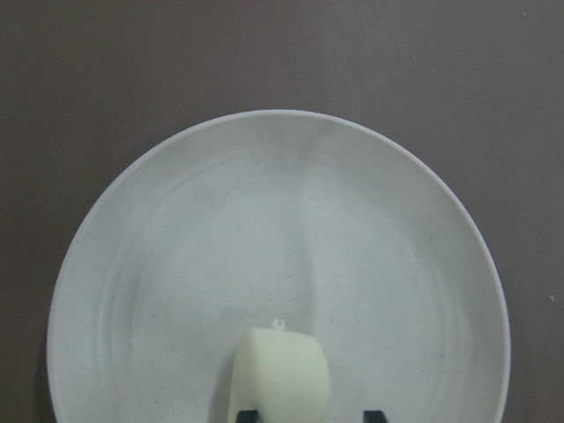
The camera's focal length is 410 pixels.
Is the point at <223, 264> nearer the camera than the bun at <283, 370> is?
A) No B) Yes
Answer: A)
